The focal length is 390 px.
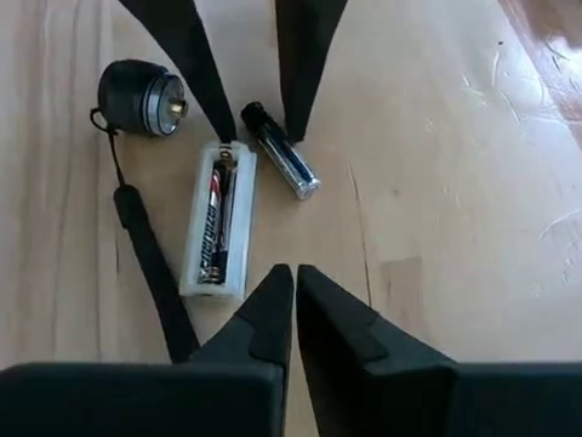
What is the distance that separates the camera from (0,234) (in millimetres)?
141

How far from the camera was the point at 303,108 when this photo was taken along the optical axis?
5.79 inches

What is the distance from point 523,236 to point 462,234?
0.022 metres

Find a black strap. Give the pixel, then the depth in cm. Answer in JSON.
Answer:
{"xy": [152, 267], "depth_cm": 13.5}

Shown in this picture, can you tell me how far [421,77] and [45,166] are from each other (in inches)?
6.43

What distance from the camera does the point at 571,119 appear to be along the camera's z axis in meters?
0.169

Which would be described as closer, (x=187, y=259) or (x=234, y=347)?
(x=234, y=347)

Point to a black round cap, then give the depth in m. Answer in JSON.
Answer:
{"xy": [137, 98], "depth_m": 0.141}

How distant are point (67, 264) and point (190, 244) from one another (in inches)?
1.84

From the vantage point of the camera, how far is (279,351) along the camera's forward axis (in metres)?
0.062

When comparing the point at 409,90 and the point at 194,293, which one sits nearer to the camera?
the point at 194,293

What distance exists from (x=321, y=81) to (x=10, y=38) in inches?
5.97

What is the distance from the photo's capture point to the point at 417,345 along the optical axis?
2.59 inches

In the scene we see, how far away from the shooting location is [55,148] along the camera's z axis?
0.157 meters

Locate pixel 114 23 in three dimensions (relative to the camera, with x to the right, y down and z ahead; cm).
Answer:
(-8.6, -9.5, 18.7)

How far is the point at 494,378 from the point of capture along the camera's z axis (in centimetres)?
3.7

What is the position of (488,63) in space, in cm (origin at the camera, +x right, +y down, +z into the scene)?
(8.8, -6.9, 18.1)

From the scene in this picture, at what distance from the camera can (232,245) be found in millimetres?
134

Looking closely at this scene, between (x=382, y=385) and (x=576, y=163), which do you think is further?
(x=576, y=163)
